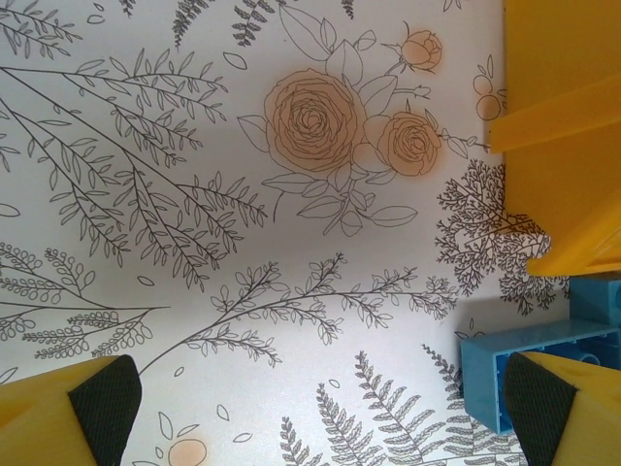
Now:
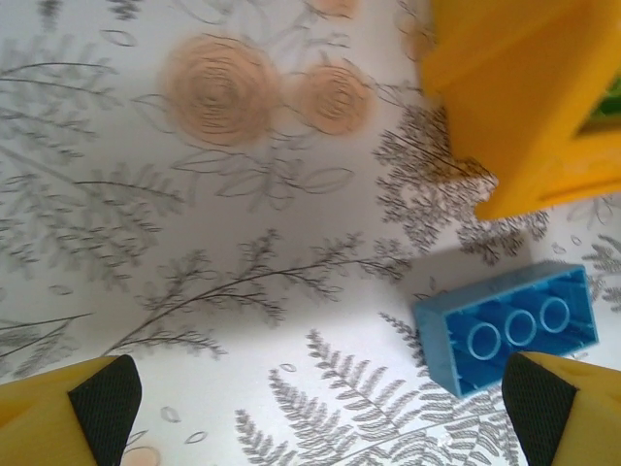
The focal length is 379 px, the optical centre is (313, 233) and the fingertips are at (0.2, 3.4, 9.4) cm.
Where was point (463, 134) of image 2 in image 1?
[519, 192]
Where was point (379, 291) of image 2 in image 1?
[425, 324]
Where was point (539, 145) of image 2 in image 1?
[603, 217]
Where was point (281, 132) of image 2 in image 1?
[361, 166]
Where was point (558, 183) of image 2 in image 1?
[612, 253]
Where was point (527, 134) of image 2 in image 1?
[592, 205]
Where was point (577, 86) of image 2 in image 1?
out of view
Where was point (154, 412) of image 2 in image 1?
[208, 408]
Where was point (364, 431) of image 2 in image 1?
[392, 454]
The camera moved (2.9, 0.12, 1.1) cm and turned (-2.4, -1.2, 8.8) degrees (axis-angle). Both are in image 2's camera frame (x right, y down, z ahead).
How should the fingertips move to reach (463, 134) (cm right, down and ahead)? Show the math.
Same point in image 1: (519, 192)
Lens distortion: small
Without the rotation = (519, 192) rotated by (2.4, 1.2, -8.8) degrees = (521, 143)
Parallax in x = 521 − 463 = 58 px
Pixels from centre = 521 − 313 = 208 px
Depth = (focal length × move right − pixels from centre × move ahead) ÷ parallax = (379 × 2.9 − 208 × 1.1) ÷ 58 = (1099.1 − 228.8) ÷ 58 = 870.3 ÷ 58 = 15.0 cm
Right of the camera = (x − centre x) × depth ÷ focal length = (463 − 313) × 15.0 ÷ 379 = 5.9 cm
Down from the camera = (y − centre y) × depth ÷ focal length = (134 − 233) × 15.0 ÷ 379 = -3.9 cm
From the fingertips = (right, down, depth) − fingertips = (5.9, -3.9, 15.0) − (0.2, 3.4, 9.4) = (5.7, -7.3, 5.6) cm
If I closed now, would that point be between the fingertips? no
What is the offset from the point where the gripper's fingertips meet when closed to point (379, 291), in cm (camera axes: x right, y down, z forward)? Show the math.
Same point in image 1: (425, 324)
Lens distortion: small
Without the rotation = (425, 324) rotated by (2.4, 1.2, -8.8) degrees = (444, 289)
Parallax in x = 444 − 379 = 65 px
Pixels from centre = 444 − 313 = 131 px
Depth = (focal length × move right − pixels from centre × move ahead) ÷ parallax = (379 × 2.9 − 131 × 1.1) ÷ 65 = (1099.1 − 144.1) ÷ 65 = 955 ÷ 65 = 14.7 cm
Right of the camera = (x − centre x) × depth ÷ focal length = (379 − 313) × 14.7 ÷ 379 = 2.6 cm
Down from the camera = (y − centre y) × depth ÷ focal length = (291 − 233) × 14.7 ÷ 379 = 2.2 cm
From the fingertips = (right, down, depth) − fingertips = (2.6, 2.2, 14.7) − (0.2, 3.4, 9.4) = (2.4, -1.2, 5.3) cm
If I closed now, would that point be between the fingertips? no
